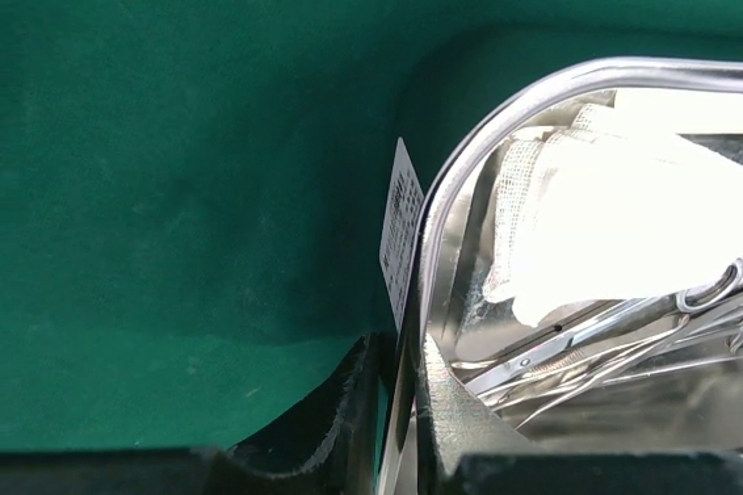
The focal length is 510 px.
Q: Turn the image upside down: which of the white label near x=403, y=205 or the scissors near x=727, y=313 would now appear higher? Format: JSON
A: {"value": "the scissors"}
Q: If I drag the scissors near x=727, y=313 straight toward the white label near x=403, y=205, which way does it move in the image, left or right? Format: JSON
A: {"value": "left"}
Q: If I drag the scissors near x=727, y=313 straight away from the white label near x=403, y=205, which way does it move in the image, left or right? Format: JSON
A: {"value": "right"}
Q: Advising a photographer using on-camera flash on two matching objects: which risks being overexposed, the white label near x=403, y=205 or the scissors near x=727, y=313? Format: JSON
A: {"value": "the white label"}
